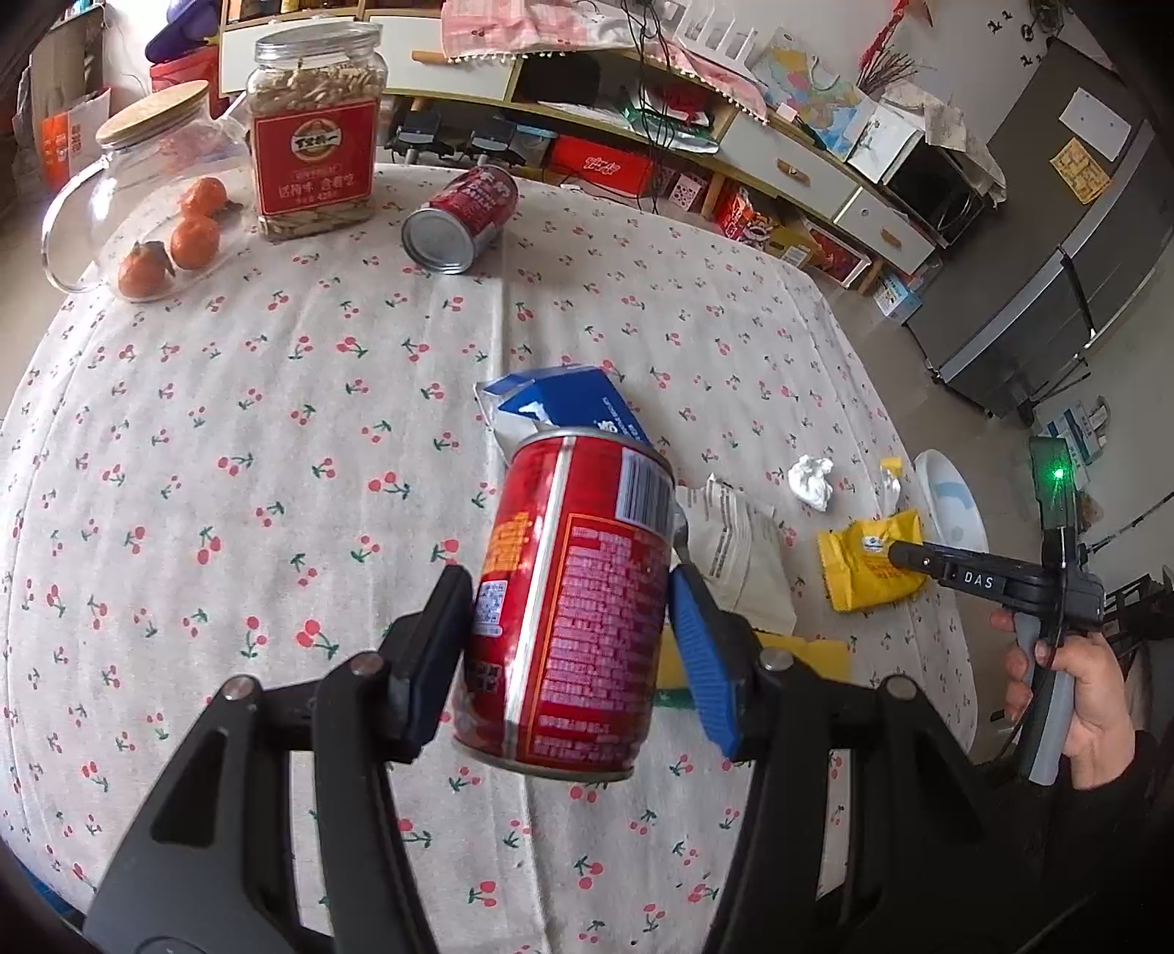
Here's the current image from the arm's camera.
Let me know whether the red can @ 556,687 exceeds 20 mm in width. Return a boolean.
True
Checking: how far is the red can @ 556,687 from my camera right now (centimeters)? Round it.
The camera is 8 cm from the red can @ 556,687.
